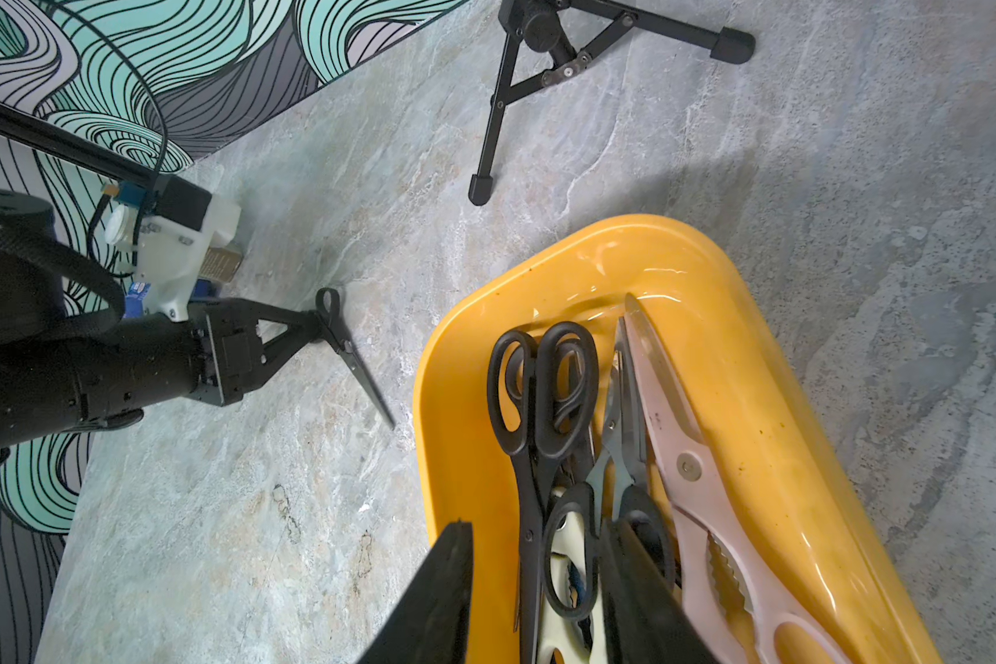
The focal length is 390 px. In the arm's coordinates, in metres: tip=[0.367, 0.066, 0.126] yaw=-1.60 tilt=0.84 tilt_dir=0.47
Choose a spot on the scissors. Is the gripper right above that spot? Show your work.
Scissors: at (686, 460)
Spot straight below the gripper: (628, 488)
Offset right in the image ~ 0.025 m
Offset up in the image ~ 0.012 m
Image right, in the arm's axes = (cos(yaw), sin(yaw)) = (cos(-1.60), sin(-1.60)) = (-0.029, -1.000)
Image up, in the arm's axes = (-sin(yaw), cos(yaw)) = (1.000, -0.029)
Move = offset right * image right + offset up * image up = 0.025 * (-0.029, -1.000) + 0.012 * (1.000, -0.029) = (0.011, -0.025) m
New position = tip + move = (0.367, 0.066) + (0.011, -0.025) = (0.378, 0.041) m
Distance to move = sqrt(0.011**2 + (-0.025)**2) = 0.027 m
Lined up (within 0.02 m)? 0.027 >= 0.02, so no
